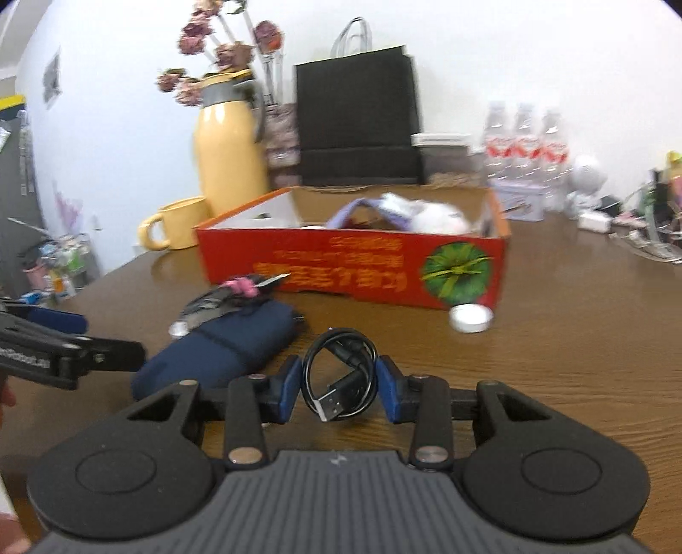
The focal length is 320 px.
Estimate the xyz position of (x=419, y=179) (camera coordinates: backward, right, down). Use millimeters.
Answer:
(-570, 151, -203)

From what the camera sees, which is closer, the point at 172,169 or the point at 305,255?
the point at 305,255

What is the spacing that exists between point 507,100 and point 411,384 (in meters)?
0.674

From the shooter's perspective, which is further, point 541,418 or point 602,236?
point 602,236

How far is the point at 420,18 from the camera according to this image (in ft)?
1.607

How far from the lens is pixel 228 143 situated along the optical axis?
20.27 inches

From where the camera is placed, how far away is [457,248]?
23.7 cm

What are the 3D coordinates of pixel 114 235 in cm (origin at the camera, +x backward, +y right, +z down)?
(-124.6, -109.6, -24.6)

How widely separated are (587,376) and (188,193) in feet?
3.622

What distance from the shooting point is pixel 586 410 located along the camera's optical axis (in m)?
0.146

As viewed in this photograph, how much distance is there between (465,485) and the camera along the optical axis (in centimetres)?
4.5

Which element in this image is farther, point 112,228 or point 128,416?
point 112,228

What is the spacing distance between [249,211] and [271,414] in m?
0.383

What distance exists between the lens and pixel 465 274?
0.245 m

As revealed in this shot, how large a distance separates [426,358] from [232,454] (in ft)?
0.606

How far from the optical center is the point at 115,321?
30.4 cm

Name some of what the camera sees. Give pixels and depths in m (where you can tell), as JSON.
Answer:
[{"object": "navy pouch", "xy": [222, 350], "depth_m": 0.206}, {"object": "coiled black USB cable", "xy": [341, 371]}]

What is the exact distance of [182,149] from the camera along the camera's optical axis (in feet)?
2.884
